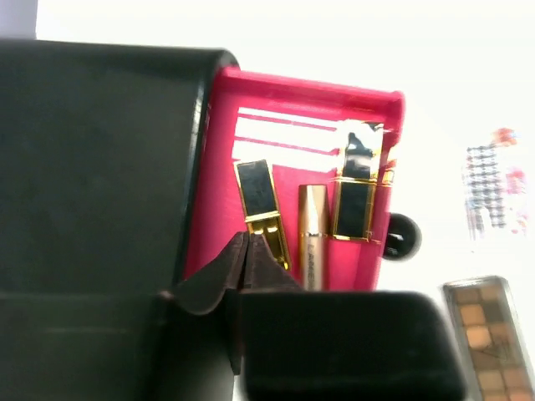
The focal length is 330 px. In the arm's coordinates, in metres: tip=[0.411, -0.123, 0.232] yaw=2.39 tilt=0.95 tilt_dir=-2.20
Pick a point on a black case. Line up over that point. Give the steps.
Black case: at (103, 121)
Where the gripper would land: (268, 235)
Offset right in the picture ≈ -0.093 m
Offset up in the picture ≈ 0.068 m
Picture right, in the arm's axes = (cos(yaw), sin(yaw)) = (cos(2.39), sin(2.39)) = (-0.731, 0.683)
Picture up, in the arm's axes = (-sin(yaw), cos(yaw)) = (-0.683, -0.731)
Move = offset right · picture right + offset up · picture up = -0.093 · (-0.731, 0.683) + 0.068 · (-0.683, -0.731) = (0.022, -0.113) m
Goal = tip + move = (0.411, -0.123) + (0.022, -0.113) = (0.433, -0.236) m
Distance to move = √(0.022² + (-0.113)²) = 0.115 m
Already lined up (within 0.02 m)? 0.115 ≥ 0.02, so no
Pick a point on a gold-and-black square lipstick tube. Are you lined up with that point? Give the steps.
Gold-and-black square lipstick tube: at (253, 175)
Where the gripper would land: (268, 235)
Offset right in the picture ≈ -0.010 m
Offset up in the picture ≈ 0.039 m
Picture right, in the arm's axes = (cos(yaw), sin(yaw)) = (cos(2.39), sin(2.39)) = (-0.731, 0.683)
Picture up, in the arm's axes = (-sin(yaw), cos(yaw)) = (-0.683, -0.731)
Move = offset right · picture right + offset up · picture up = -0.010 · (-0.731, 0.683) + 0.039 · (-0.683, -0.731) = (-0.019, -0.035) m
Goal = tip + move = (0.411, -0.123) + (-0.019, -0.035) = (0.392, -0.158) m
Distance to move = √((-0.019)² + (-0.035)²) = 0.040 m
Lined up (within 0.02 m)? 0.040 ≥ 0.02, so no
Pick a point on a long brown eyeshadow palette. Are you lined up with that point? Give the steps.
Long brown eyeshadow palette: at (480, 304)
Where the gripper would land: (268, 235)
Offset right in the picture ≈ 0.180 m
Offset up in the picture ≈ -0.068 m
Picture right, in the arm's axes = (cos(yaw), sin(yaw)) = (cos(2.39), sin(2.39)) = (-0.731, 0.683)
Picture up, in the arm's axes = (-sin(yaw), cos(yaw)) = (-0.683, -0.731)
Move = offset right · picture right + offset up · picture up = 0.180 · (-0.731, 0.683) + (-0.068) · (-0.683, -0.731) = (-0.085, 0.173) m
Goal = tip + move = (0.411, -0.123) + (-0.085, 0.173) = (0.326, 0.050) m
Distance to move = √((-0.085)² + 0.173²) = 0.193 m
Lined up (within 0.02 m)? 0.193 ≥ 0.02, so no
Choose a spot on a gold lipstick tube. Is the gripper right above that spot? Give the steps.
Gold lipstick tube: at (313, 223)
Where the gripper would land: (268, 235)
Offset right in the picture ≈ 0.027 m
Offset up in the picture ≈ 0.008 m
Picture right, in the arm's axes = (cos(yaw), sin(yaw)) = (cos(2.39), sin(2.39)) = (-0.731, 0.683)
Picture up, in the arm's axes = (-sin(yaw), cos(yaw)) = (-0.683, -0.731)
Move = offset right · picture right + offset up · picture up = 0.027 · (-0.731, 0.683) + 0.008 · (-0.683, -0.731) = (-0.025, 0.013) m
Goal = tip + move = (0.411, -0.123) + (-0.025, 0.013) = (0.386, -0.110) m
Distance to move = √((-0.025)² + 0.013²) = 0.028 m
Lined up (within 0.02 m)? 0.028 ≥ 0.02, so no
